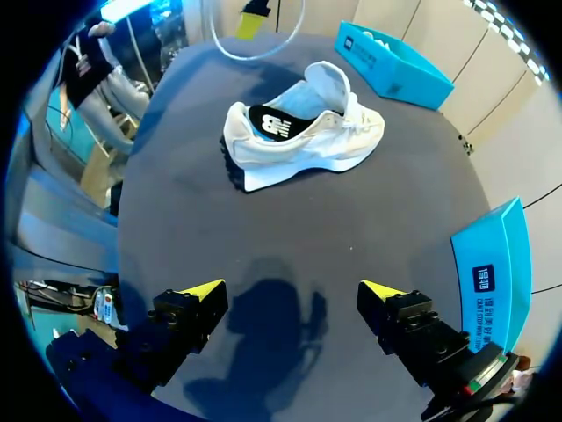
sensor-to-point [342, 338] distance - 21.8 cm
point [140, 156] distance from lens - 27.3 cm
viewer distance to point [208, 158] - 28.4 cm
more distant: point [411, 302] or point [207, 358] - Point [207, 358]
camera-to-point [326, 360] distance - 20.6 cm
